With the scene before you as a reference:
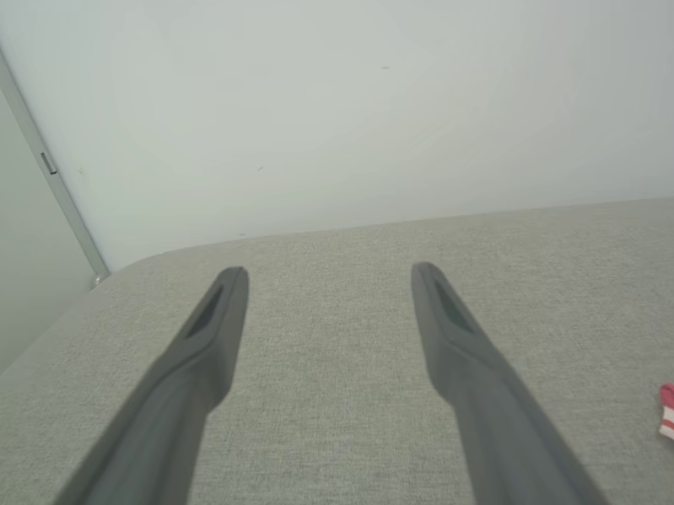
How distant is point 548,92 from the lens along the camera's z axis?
0.55 m

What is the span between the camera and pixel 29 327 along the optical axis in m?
0.63

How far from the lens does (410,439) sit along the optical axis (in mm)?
228

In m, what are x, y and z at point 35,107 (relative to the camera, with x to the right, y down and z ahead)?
(-0.479, -0.231, 0.654)

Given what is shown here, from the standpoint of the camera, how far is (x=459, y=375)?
0.08m

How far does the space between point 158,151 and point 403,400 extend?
0.59 m

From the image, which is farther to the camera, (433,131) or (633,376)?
(433,131)

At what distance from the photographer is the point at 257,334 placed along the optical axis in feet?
1.08

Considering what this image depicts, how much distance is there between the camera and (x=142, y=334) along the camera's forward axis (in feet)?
1.20

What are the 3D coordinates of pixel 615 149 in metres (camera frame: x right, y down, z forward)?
(0.404, -0.149, 0.574)

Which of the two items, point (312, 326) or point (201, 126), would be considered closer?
point (312, 326)

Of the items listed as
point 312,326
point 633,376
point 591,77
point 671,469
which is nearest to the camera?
point 671,469

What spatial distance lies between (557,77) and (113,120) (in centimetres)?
66.1

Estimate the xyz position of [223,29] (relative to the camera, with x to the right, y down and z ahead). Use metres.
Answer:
(-0.156, -0.310, 0.567)

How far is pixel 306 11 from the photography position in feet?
1.78

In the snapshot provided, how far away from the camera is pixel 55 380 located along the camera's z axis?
33.8 centimetres

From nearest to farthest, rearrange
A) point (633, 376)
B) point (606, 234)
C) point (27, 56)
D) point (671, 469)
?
point (671, 469), point (633, 376), point (606, 234), point (27, 56)

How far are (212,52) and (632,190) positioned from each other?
651 millimetres

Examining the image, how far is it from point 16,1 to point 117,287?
1.508 ft

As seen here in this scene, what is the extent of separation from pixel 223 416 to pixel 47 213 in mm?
602

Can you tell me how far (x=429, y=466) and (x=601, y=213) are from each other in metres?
0.34

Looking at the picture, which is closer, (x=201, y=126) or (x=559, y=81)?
(x=559, y=81)

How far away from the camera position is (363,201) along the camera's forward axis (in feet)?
2.18
